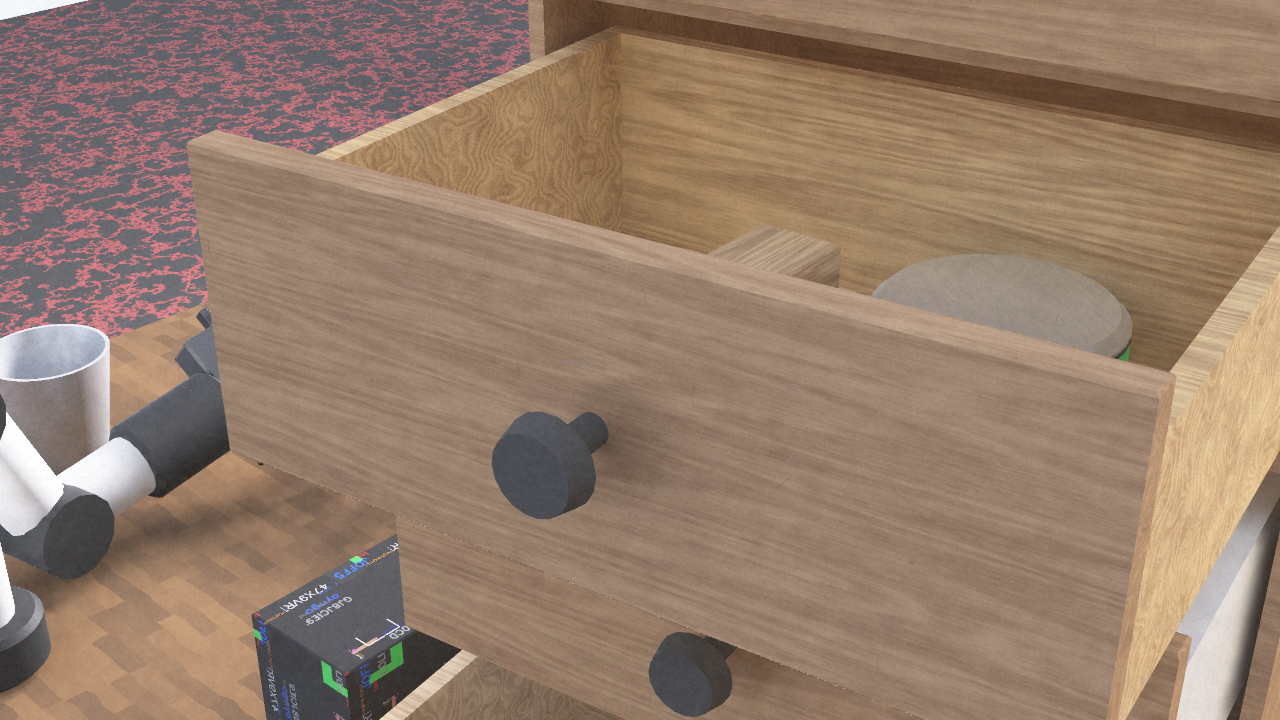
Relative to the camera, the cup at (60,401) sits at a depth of 44.9 inches.
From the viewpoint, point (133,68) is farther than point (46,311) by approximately 58.2 inches.
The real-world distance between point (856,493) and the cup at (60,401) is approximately 34.9 inches.
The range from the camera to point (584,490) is 15.8 inches.
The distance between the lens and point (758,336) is 15.0 inches.
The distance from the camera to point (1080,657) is 14.5 inches.
